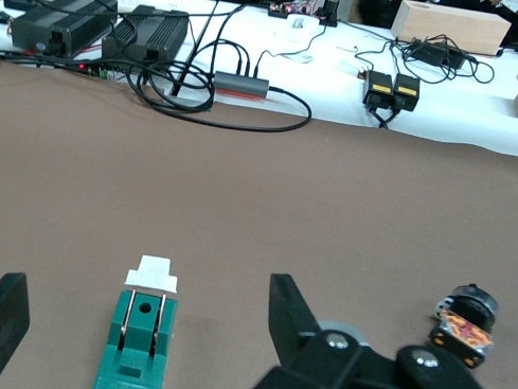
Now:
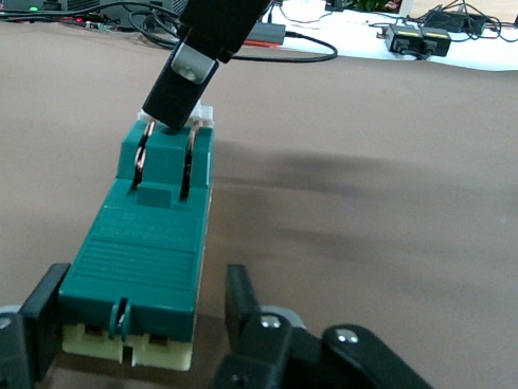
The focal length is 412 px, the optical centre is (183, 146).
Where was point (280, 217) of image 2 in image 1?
[221, 348]
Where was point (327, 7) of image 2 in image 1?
[322, 22]
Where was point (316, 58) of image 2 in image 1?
[289, 127]
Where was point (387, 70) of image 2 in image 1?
[349, 143]
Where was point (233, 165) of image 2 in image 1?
[196, 287]
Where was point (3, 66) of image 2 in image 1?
[17, 142]
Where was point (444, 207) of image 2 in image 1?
hidden
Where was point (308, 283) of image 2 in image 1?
out of view
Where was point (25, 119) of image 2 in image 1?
[40, 224]
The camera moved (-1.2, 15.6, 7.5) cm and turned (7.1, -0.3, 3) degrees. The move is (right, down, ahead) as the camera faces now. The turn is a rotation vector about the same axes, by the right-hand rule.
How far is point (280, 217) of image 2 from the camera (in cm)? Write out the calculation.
Match in image 1: (221, 348)
Lens distortion: small
With the camera's turn undone = (221, 348) rotated by (-7.1, 0.3, -3) degrees = (239, 413)
Parallax in y = 413 − 217 = 196 px
Pixels from centre = 413 − 146 = 267 px
Depth = (focal length × move down − pixels from centre × move ahead) / parallax = (412 × 15.6 − 267 × 7.5) / 196 = (6427.2 − 2002.5) / 196 = 4424.7 / 196 = 22.6 cm
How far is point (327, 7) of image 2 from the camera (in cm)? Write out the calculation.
Match in image 1: (322, 22)
Lens distortion: small
With the camera's turn undone = (322, 22) rotated by (-7.1, 0.3, -3) degrees = (315, 69)
Parallax in y = 69 − 7 = 62 px
Pixels from centre = 69 − 146 = -77 px
Depth = (focal length × move down − pixels from centre × move ahead) / parallax = (412 × 15.6 − (-77) × 7.5) / 62 = (6427.2 − (-577.5)) / 62 = 7004.7 / 62 = 113.0 cm
